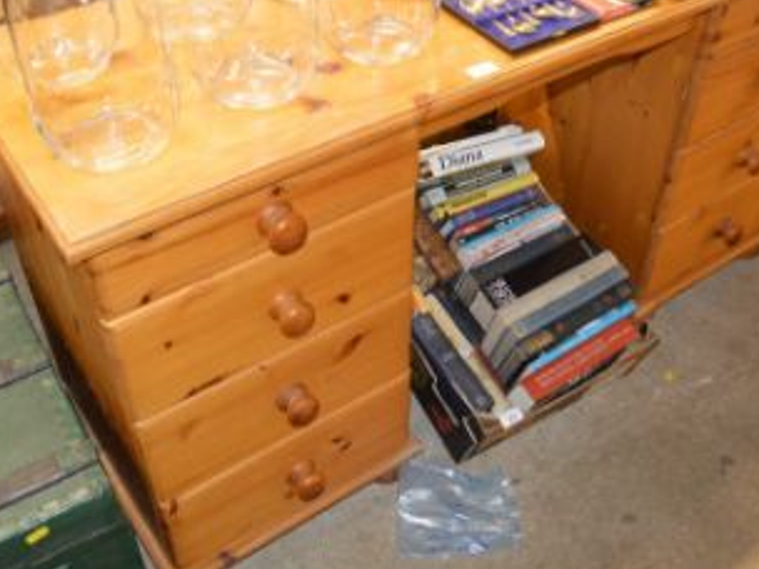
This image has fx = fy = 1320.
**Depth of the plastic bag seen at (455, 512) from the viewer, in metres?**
It's about 2.103 metres away.

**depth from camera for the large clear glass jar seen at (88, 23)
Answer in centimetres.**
About 168.9 centimetres.

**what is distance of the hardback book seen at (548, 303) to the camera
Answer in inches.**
That's 83.1 inches.

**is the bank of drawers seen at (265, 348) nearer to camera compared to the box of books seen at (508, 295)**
yes

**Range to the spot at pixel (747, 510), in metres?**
It's 2.123 metres away.

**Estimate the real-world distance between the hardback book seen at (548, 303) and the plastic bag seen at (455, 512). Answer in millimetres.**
Straight line: 366 millimetres.

